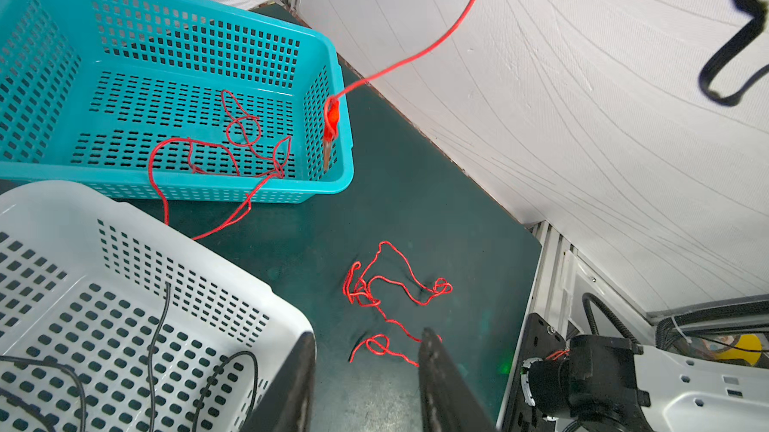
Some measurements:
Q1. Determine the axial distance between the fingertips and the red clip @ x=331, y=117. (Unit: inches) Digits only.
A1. 12.2

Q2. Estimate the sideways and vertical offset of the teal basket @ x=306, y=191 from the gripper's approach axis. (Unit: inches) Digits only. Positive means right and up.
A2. -2.5, -2.3

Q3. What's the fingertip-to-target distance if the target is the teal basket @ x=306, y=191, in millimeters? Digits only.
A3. 231

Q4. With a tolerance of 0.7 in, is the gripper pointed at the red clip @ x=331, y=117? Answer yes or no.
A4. No

